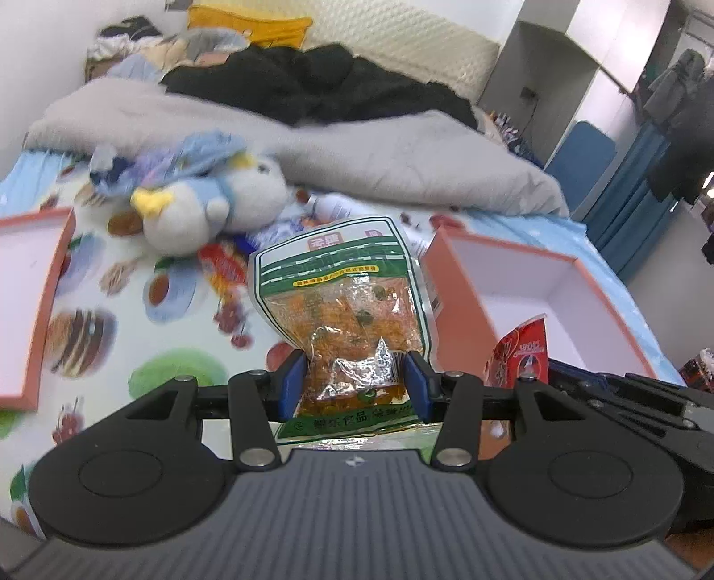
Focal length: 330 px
1. Tell me the distance from the camera to the bed at pixel (134,286). [cm]
Approximately 35.5 cm.
2. What depth would a depth sensor at the camera report for the rumpled grey blanket at pixel (357,138) (cm)?
That's 68.4 cm.
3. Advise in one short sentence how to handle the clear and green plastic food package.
Grip it gently by its sides so the plastic doesn't tear and the contents aren't crushed.
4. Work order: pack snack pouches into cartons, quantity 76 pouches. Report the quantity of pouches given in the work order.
The work order calls for 76 pouches.
5. Measure the rumpled grey blanket at pixel (357,138) to the spot at (368,175), straight line. [cm]
Somewhere around 12.7 cm.
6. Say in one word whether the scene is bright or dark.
Bright
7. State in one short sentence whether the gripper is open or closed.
The gripper is open, with its fingers apart on either side of a plastic package.
